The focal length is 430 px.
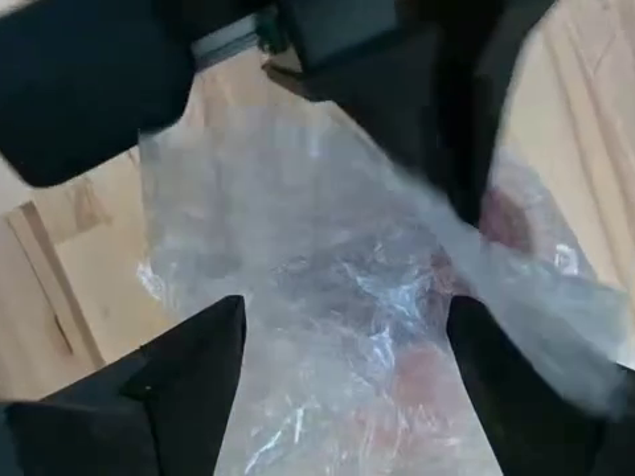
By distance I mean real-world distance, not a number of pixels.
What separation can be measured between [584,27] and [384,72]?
6.98 inches

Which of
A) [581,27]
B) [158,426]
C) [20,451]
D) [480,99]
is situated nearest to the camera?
[20,451]

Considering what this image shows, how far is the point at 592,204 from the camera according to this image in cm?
21.8

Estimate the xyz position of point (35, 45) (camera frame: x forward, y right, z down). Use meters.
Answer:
(0.068, -0.046, -0.031)

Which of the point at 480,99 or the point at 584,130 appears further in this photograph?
the point at 584,130

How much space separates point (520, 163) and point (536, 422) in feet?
0.58

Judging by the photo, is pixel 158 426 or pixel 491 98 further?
pixel 491 98

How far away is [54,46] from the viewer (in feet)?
0.23

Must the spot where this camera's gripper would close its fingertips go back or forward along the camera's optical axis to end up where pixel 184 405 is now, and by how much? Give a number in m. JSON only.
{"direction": "back", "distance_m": 0.041}

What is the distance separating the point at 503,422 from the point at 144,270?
8.55 inches

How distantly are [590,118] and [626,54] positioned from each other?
0.03 metres

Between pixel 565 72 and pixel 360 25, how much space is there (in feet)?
0.59

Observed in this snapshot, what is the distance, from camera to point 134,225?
0.821 ft

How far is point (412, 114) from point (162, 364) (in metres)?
0.08

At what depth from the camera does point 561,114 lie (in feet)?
0.72

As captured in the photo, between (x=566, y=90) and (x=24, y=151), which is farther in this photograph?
(x=566, y=90)

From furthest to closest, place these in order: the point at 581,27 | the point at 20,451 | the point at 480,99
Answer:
1. the point at 581,27
2. the point at 480,99
3. the point at 20,451

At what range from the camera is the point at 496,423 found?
0.09m

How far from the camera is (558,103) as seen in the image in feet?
0.72

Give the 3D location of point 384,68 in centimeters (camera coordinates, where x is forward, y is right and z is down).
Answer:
(10.0, 1.6, -4.0)

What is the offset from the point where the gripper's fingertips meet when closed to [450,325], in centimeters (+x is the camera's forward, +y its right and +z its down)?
(0.0, 2.5, 0.2)

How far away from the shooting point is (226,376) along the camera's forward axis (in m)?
0.09

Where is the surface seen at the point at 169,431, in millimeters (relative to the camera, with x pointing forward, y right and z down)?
(64, -22, 29)

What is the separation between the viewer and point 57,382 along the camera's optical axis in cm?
26.2

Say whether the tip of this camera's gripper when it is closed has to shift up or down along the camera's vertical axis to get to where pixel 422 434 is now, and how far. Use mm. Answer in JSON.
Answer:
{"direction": "down", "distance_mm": 78}

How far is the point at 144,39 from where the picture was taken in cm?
7.3

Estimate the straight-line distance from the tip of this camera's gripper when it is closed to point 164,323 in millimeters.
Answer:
175
